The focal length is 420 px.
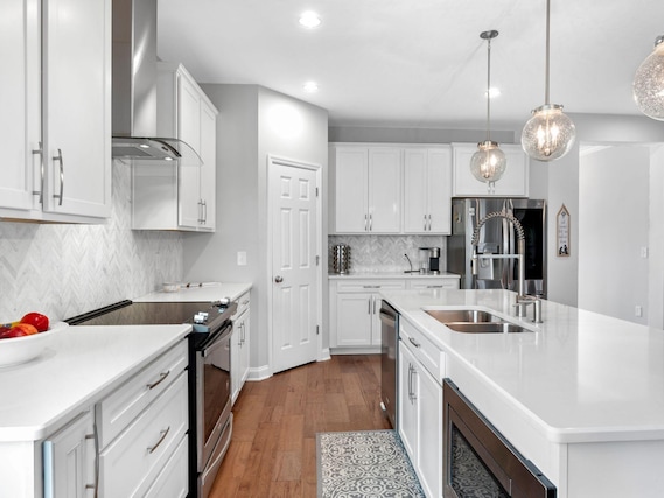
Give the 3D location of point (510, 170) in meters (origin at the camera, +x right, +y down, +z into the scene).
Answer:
(2.11, -0.92, 4.93)

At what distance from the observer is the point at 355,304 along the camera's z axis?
4.71 metres

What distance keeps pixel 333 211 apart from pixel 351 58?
6.21ft

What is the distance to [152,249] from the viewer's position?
3.22 m

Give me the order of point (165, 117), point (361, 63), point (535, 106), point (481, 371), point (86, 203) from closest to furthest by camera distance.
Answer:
point (481, 371) < point (86, 203) < point (165, 117) < point (361, 63) < point (535, 106)

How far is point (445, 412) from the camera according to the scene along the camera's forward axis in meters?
1.55

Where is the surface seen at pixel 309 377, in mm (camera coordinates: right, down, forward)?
(-206, 1204, 3979)

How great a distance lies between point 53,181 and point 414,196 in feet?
13.3

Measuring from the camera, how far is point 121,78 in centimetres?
208

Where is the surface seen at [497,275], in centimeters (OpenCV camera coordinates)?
(179, 29, 451)

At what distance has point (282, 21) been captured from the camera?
278cm

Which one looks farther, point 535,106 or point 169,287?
point 535,106

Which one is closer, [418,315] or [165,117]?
[418,315]

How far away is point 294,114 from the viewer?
4201 millimetres

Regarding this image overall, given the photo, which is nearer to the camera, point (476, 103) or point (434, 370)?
point (434, 370)

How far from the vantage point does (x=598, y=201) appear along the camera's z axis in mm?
5966

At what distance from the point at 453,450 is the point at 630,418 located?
0.73 m

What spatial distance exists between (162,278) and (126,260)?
641mm

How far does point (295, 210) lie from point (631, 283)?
4546mm

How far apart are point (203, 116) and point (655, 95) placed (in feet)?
9.71

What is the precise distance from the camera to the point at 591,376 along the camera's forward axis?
115 centimetres

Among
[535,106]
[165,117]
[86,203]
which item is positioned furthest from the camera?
[535,106]

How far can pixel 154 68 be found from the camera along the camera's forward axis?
2.38m
